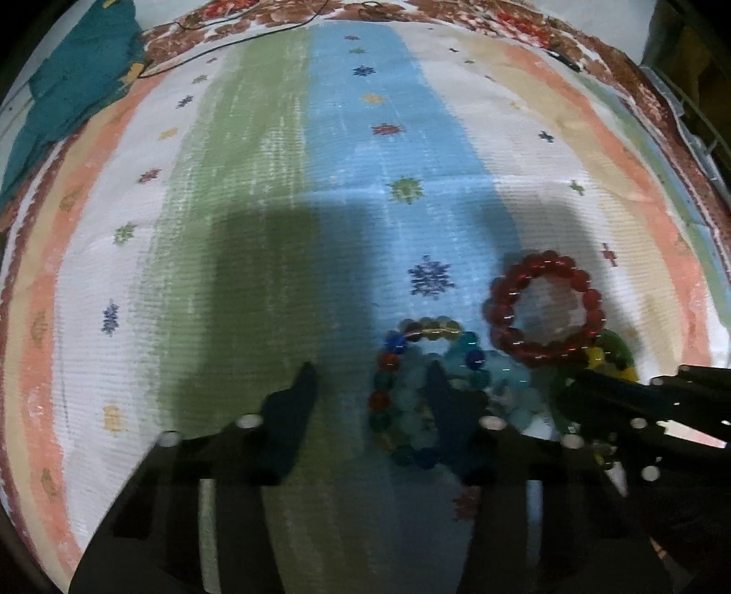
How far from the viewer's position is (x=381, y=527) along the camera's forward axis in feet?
0.308

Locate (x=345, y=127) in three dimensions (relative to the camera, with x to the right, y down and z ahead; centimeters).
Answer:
(-1.8, -12.4, 17.3)

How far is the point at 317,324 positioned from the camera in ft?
0.414

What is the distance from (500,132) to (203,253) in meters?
0.230

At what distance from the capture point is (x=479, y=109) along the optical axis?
191 mm

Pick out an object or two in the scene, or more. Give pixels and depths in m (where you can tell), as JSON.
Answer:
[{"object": "thin dark cable", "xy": [238, 41]}, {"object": "teal cloth", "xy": [77, 82]}, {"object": "multicolour bead bracelet", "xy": [386, 360]}, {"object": "red bead bracelet", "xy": [500, 315]}, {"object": "striped blanket", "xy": [273, 182], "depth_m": 0.153}]

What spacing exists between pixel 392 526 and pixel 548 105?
0.405 m

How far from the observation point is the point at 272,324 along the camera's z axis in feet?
0.407

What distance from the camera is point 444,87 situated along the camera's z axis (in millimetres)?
203

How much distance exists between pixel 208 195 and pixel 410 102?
17.2cm

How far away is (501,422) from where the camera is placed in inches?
3.05

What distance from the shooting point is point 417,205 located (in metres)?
0.151

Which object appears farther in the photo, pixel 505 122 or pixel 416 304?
pixel 505 122

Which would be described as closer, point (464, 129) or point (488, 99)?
point (464, 129)

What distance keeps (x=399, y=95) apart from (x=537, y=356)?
8.77 inches

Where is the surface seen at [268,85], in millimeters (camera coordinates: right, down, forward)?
(-96, -204, 195)

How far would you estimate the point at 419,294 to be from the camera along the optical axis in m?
0.133
